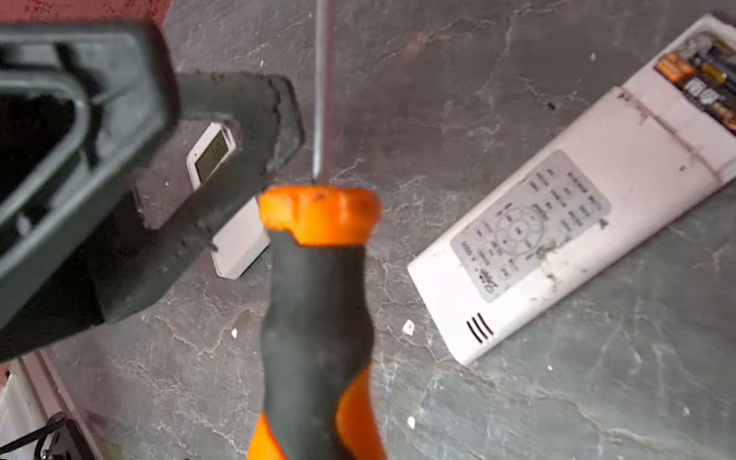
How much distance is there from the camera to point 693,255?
0.206 m

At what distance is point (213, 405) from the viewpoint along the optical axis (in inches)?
13.51

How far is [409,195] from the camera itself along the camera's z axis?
293 mm

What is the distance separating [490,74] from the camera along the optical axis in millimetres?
282

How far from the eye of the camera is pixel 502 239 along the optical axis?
0.233m

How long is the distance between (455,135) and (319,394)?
229 mm

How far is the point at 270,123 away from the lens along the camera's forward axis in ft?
0.365

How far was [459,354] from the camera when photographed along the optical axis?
232mm

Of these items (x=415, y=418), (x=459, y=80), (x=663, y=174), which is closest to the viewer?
(x=663, y=174)

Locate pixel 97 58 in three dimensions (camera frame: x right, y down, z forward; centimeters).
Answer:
(-3.9, -2.3, 7.0)

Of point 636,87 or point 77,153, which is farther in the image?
point 636,87

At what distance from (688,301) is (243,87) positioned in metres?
0.178

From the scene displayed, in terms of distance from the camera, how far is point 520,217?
0.231 metres

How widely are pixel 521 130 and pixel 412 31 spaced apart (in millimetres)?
105

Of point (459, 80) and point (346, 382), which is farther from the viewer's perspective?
point (459, 80)

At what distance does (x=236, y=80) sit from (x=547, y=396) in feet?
0.582

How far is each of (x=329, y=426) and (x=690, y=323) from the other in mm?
175

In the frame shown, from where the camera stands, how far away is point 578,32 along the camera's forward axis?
0.259 metres

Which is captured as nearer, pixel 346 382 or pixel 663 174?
pixel 346 382

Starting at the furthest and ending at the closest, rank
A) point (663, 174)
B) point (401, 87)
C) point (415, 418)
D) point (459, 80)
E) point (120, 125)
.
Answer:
point (401, 87)
point (459, 80)
point (415, 418)
point (663, 174)
point (120, 125)

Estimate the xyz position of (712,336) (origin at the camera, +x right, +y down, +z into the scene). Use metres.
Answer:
(0.119, 0.036, 0.195)

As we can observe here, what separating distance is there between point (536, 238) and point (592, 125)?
0.159 ft

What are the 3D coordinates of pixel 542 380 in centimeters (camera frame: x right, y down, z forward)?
(7.1, 5.9, 22.3)
